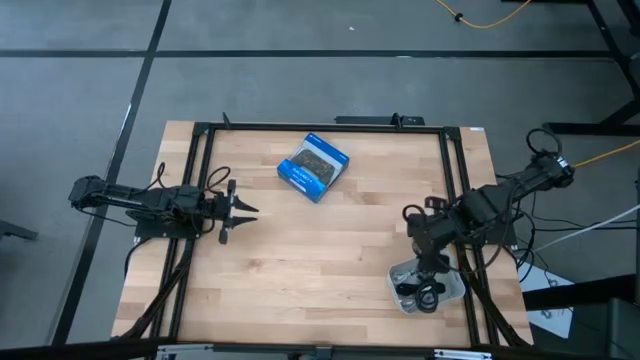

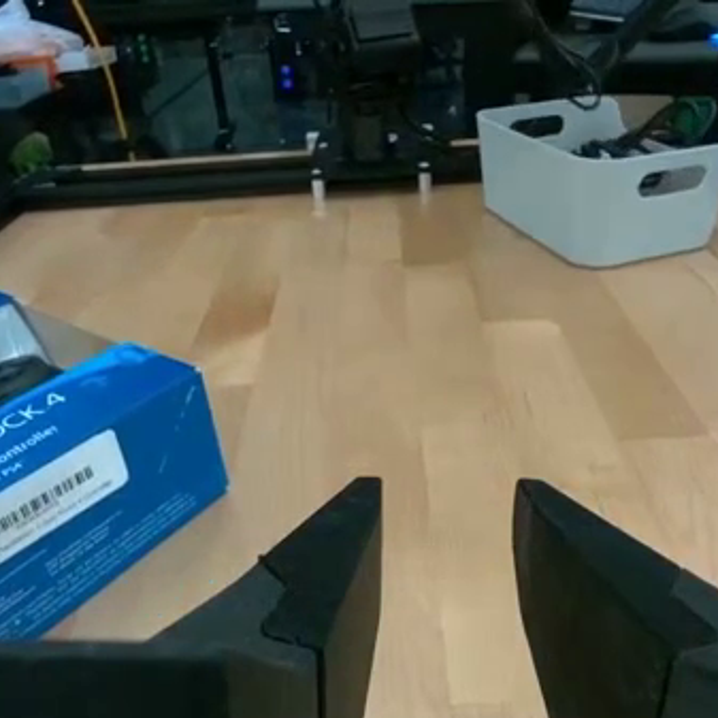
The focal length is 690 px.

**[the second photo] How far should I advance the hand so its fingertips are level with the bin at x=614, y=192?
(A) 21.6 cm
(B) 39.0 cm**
(B)

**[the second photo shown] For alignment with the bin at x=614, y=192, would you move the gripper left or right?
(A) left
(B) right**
(B)

